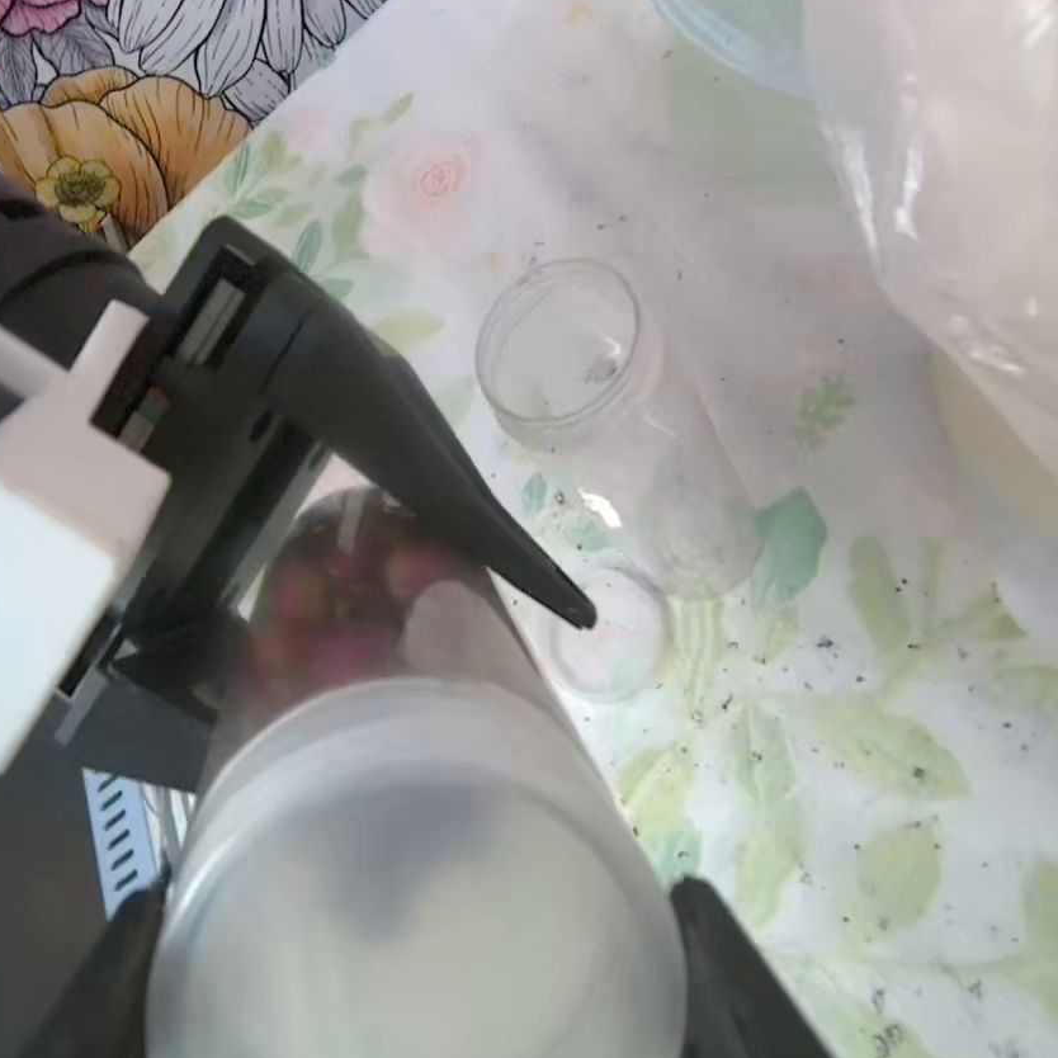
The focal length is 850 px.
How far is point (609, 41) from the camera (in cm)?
51.0
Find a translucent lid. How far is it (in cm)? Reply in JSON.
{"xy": [417, 972], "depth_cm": 7.7}
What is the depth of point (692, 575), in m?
0.36
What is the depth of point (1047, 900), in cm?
28.3
